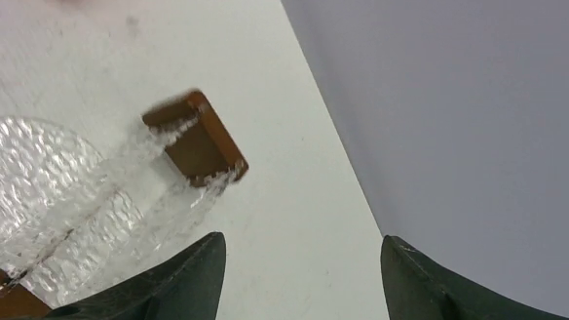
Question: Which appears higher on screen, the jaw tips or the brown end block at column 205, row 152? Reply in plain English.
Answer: The brown end block at column 205, row 152 is higher in the picture.

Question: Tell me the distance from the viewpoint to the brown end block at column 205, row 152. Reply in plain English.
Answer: The range from the camera to the brown end block at column 205, row 152 is 32.4 cm.

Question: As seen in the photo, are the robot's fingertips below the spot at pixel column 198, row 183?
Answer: Yes.

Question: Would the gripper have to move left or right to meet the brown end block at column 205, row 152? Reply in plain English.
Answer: To line up with the brown end block at column 205, row 152, the gripper must shift left.

